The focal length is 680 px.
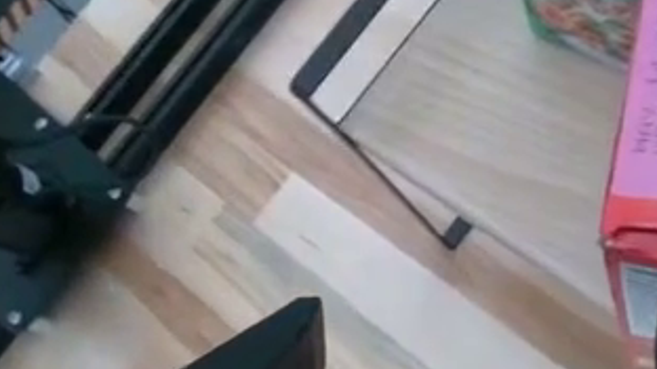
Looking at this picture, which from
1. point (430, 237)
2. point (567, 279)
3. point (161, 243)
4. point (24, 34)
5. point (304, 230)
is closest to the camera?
point (567, 279)

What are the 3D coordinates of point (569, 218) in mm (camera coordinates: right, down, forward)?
(80, 11, 219)

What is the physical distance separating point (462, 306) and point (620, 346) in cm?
8.8

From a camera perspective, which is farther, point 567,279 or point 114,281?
point 114,281

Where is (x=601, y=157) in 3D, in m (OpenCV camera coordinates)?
(0.093, -0.009, 0.222)

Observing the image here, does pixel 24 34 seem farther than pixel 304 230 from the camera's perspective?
Yes

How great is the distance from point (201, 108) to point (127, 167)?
0.219ft

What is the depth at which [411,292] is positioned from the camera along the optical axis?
0.39 meters

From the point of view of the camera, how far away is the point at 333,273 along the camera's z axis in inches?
16.54

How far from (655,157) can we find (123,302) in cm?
44.2

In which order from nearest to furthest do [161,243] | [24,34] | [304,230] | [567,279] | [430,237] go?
[567,279], [430,237], [304,230], [161,243], [24,34]

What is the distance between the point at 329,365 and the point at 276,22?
26.0cm

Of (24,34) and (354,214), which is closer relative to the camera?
(354,214)

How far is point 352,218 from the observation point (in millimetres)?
429

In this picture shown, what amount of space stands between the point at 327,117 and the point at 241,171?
0.727 ft

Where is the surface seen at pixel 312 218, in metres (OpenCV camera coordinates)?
(-0.008, 0.022, 0.442)

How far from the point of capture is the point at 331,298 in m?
0.41

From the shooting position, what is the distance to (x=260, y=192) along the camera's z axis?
467 millimetres

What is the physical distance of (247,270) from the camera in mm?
447

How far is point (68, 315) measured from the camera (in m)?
0.50

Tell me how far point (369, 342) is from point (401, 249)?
58mm

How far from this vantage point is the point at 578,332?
34.1 centimetres

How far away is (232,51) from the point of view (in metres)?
0.52
